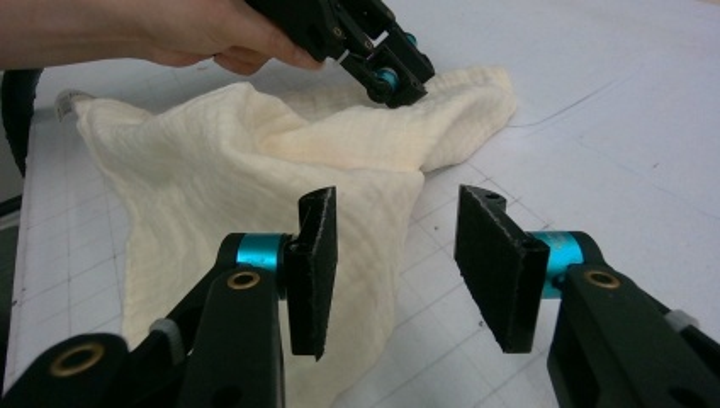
(1) Tell me the distance from the viewpoint to point (583, 225). In mm, please. Return JSON.
Solution: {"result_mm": 170}
(2) From this vantage point, how far off is point (630, 58)? In mm, please. Return JSON.
Solution: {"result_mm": 251}
(3) Between point (630, 58) and point (652, 286), how far is it? In mm, please. Return JSON.
Solution: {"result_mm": 182}
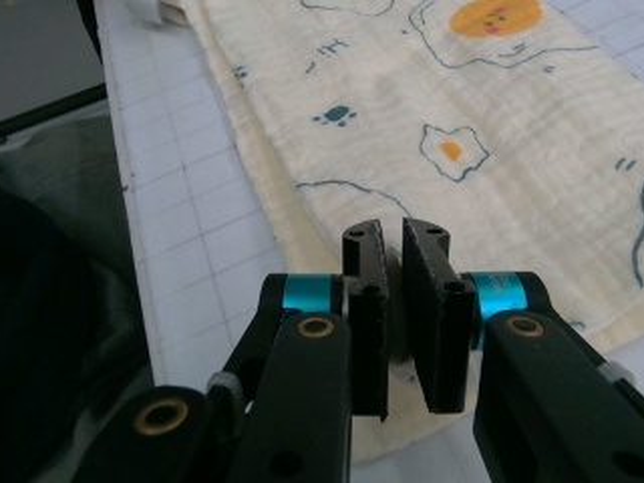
(4) Tell me the distance from the viewpoint to point (526, 316). In mm, please. Return JSON.
Solution: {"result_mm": 70}
(5) From this vantage point, how far off is point (67, 166)? In mm, please. Return JSON.
Solution: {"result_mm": 312}
(6) Between point (455, 77) and point (586, 65), how far is it? In mm, please. Return JSON.
Solution: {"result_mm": 54}
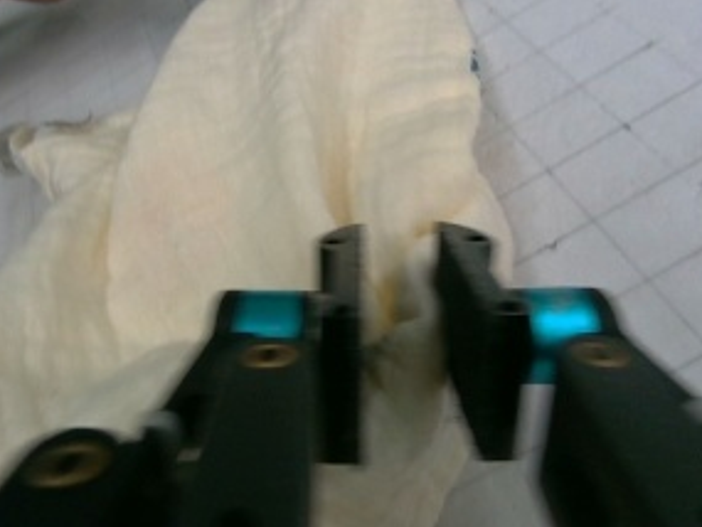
(7) Tell me the distance from the viewpoint to point (232, 301). In mm, please. Return JSON.
Solution: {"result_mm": 81}
(8) From this vantage point, how far off is point (405, 84)? In mm, please. Return JSON.
Solution: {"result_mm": 163}
(9) Between point (663, 45) and point (405, 84), how far is it? In mm, please. Return JSON.
Solution: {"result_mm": 73}
